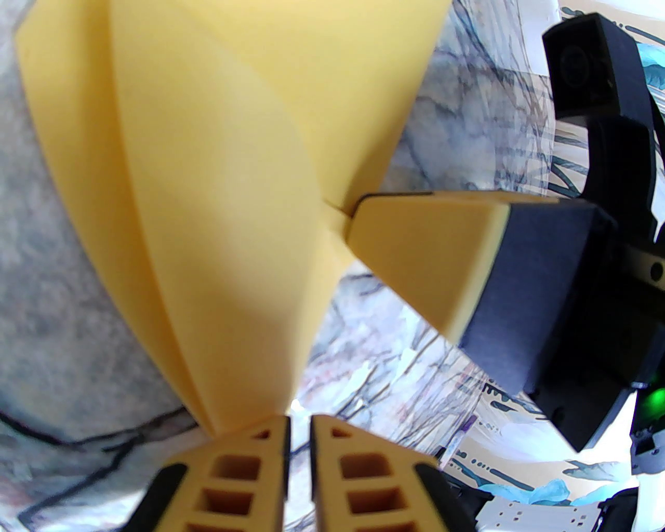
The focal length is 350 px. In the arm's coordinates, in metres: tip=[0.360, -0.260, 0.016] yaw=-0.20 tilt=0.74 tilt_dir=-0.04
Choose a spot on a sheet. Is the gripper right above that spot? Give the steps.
Sheet: pixel (218, 197)
Spot straight below the gripper: (276, 411)
Gap right in the picture ≈ -0.013 m
Gap up in the picture ≈ 0.063 m
Picture right, in the arm's axes = (cos(yaw), sin(yaw)) = (cos(-0.20), sin(-0.20)) = (0.980, -0.199)
Picture up, in the arm's axes = (-sin(yaw), cos(yaw)) = (0.199, 0.980)
Move = gap right · picture right + gap up · picture up = -0.013 · (0.980, -0.199) + 0.063 · (0.199, 0.980) = (0.000, 0.064) m
Goal = tip + move = (0.360, -0.260) + (0.000, 0.064) = (0.360, -0.196) m
Distance to move = √(0.000² + 0.064²) = 0.064 m
Lined up (within 0.02 m)? 0.064 ≥ 0.02, so no
